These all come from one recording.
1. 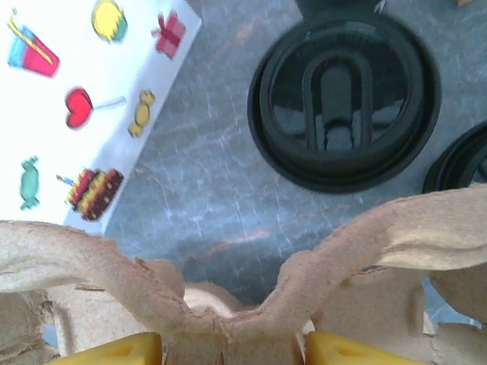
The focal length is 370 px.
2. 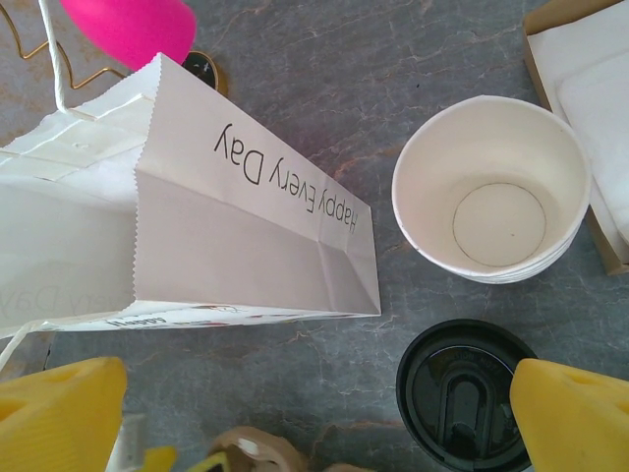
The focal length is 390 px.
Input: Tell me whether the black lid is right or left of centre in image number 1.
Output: Right
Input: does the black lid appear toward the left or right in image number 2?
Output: Right
